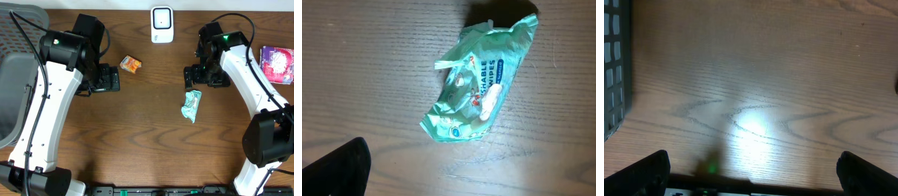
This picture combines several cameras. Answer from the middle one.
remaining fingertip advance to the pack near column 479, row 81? About 2.7 in
